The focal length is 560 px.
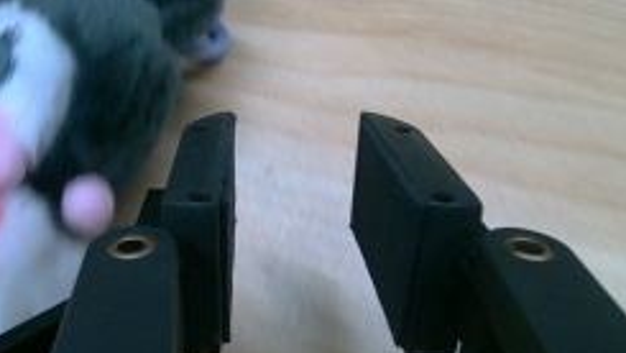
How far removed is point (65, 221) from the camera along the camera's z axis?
89 millimetres

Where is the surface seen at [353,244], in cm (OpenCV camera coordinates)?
(0.9, 1.6, 13.5)

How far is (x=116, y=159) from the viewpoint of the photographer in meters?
0.108

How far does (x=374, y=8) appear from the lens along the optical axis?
0.173 meters

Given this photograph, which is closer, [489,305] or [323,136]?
[489,305]

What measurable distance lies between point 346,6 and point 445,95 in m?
0.043

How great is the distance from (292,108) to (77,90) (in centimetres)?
6.5

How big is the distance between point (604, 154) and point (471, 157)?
35 millimetres

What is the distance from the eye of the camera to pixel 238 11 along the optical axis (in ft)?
0.552

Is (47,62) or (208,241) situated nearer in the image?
(208,241)

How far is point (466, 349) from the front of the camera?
77mm

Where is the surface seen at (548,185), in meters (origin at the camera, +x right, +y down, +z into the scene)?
(0.058, 0.002, 0.147)

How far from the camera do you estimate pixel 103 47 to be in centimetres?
10.1

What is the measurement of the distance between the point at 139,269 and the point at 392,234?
1.49 inches

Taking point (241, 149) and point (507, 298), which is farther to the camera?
point (241, 149)

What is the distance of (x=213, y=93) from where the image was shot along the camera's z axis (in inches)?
6.00

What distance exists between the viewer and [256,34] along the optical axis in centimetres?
16.4

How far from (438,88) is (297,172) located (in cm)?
4.9

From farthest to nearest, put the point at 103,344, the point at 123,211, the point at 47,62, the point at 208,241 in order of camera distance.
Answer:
the point at 123,211 → the point at 47,62 → the point at 208,241 → the point at 103,344

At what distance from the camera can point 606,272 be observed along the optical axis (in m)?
0.137

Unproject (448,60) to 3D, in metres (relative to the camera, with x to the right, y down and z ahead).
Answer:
(0.039, -0.034, 0.165)

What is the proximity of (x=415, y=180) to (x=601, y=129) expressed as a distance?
0.100 metres

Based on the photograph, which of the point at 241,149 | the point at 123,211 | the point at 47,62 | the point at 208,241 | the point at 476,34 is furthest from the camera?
the point at 476,34
